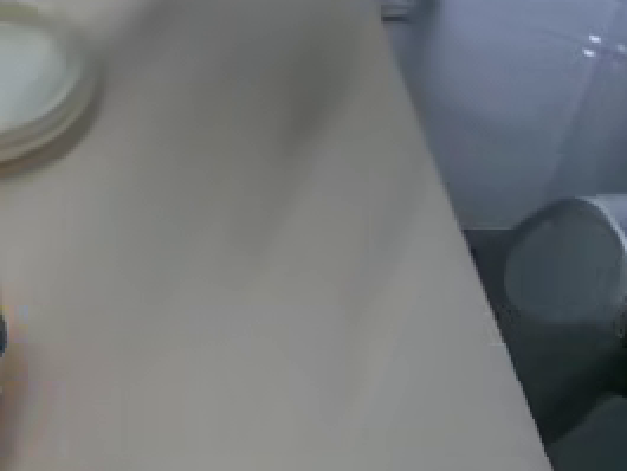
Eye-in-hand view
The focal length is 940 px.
Prompt: If I'm looking through this camera, how far away is the point at (320,119), in inches? Round it.
Response: 14

Prompt: What's the depth of the point at (39,84) in this frame, in inches? Round it.
Response: 13

Prompt: How far does the point at (79,339) lie from the point of view of this shot, in inches? Round it.
Response: 11

Prompt: Which is the far one, the point at (550,254) or the point at (93,102)?
Response: point at (550,254)

Prompt: The point at (242,55) or the point at (22,382), farther from camera?
Response: point at (242,55)

